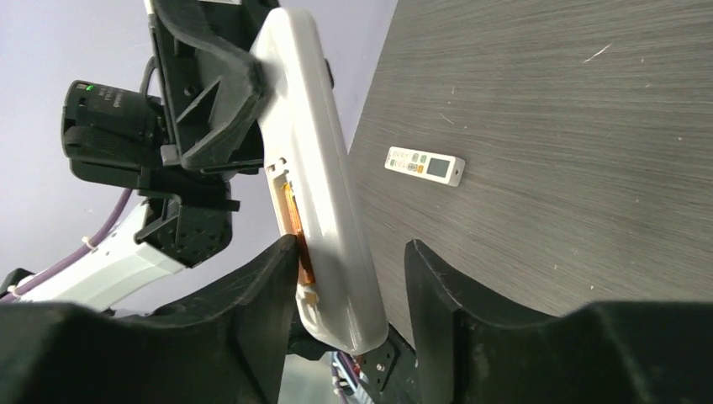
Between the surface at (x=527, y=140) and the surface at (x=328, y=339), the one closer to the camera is the surface at (x=328, y=339).
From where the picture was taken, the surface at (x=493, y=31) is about 0.454 m away.
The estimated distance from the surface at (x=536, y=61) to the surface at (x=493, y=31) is 0.091 m.
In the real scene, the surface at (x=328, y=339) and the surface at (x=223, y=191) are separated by 0.214 m, point to point.
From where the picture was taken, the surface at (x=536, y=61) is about 0.392 m away.
